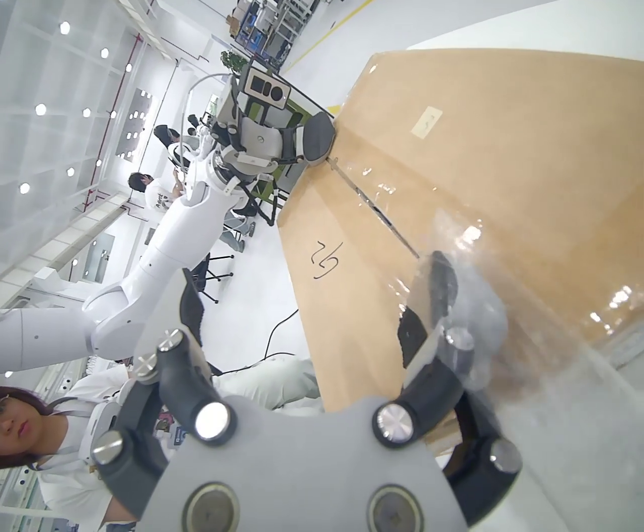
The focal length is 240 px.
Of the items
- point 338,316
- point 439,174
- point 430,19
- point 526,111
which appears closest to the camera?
point 526,111

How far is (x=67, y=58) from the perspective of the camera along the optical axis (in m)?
3.752

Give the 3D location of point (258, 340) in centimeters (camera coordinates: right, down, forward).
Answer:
(-45.4, 72.5, 204.8)

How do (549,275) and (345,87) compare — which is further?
(345,87)

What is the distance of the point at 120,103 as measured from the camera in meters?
5.371

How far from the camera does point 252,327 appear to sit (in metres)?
2.247

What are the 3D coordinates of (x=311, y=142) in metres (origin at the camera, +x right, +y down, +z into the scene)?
(-0.001, -0.135, 0.283)

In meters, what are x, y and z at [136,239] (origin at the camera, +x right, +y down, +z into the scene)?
(-4.204, -0.413, 5.668)

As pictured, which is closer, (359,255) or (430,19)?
(359,255)

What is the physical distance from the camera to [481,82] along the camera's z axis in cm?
13.1

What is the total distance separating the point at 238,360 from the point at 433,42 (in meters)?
2.459

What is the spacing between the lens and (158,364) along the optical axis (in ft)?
0.247

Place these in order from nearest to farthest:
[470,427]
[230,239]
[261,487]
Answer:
1. [261,487]
2. [470,427]
3. [230,239]

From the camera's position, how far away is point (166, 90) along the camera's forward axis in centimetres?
559.6

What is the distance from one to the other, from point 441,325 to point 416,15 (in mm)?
2583

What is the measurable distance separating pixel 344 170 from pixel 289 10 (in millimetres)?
6586

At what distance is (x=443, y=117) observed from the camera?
14.8cm

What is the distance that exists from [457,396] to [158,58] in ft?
26.488

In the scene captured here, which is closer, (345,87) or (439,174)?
(439,174)

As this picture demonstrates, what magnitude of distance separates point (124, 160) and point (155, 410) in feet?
24.973

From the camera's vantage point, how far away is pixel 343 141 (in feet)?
0.830

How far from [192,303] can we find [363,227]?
0.428ft

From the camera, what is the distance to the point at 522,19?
0.276m
